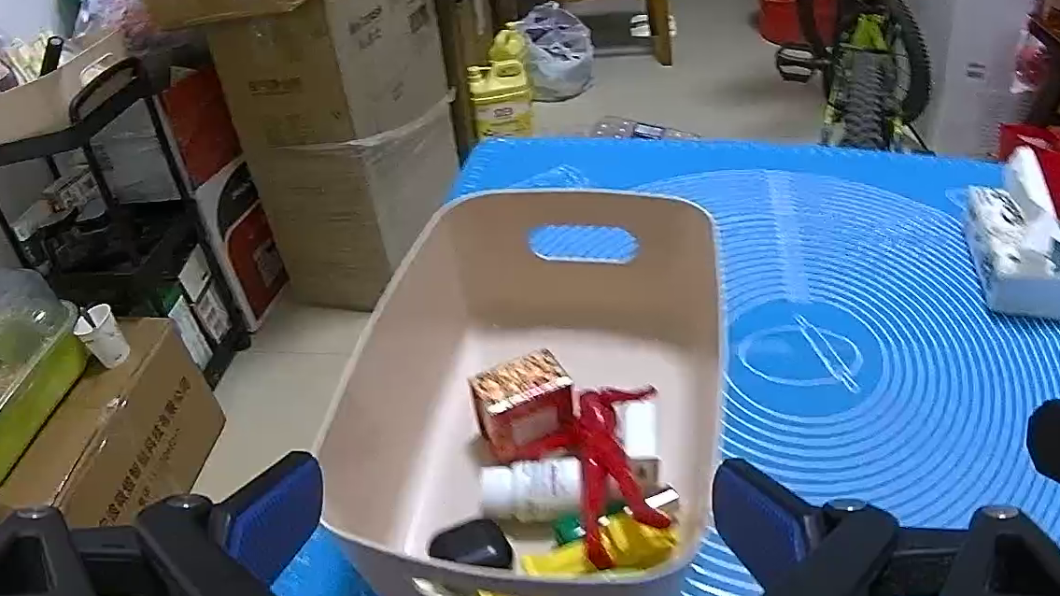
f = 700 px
**Question:** Planning a pinch grasp: is the white bottle at 532,491 narrower than the 60 mm finger gap?
**Answer:** Yes

**Question:** Which sits closer to the camera, the beige bin at 471,298 or the black shelf cart at 154,239, in this frame?
**Answer:** That would be the beige bin.

**Question:** Any idea how far the white bottle at 532,491 is from the beige bin at 471,298?
**Answer:** About 198 mm.

**Question:** From this vantage point, how far off is the white bottle at 532,491?
**Answer:** Roughly 415 mm.

